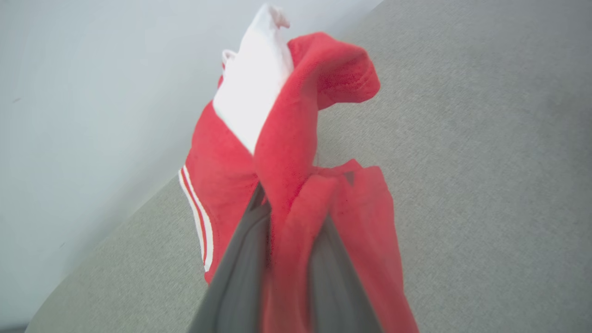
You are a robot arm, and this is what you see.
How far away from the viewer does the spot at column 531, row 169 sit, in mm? 257 mm or so.
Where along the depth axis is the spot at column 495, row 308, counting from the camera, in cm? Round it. Somewhere near 21 cm.
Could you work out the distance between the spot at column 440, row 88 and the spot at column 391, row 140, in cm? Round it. Around 12 cm, point to point.
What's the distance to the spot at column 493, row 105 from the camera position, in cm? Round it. The spot at column 493, row 105 sits about 31 cm away.
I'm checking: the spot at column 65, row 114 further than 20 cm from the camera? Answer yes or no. Yes
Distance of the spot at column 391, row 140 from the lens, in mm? I'd say 308 mm.
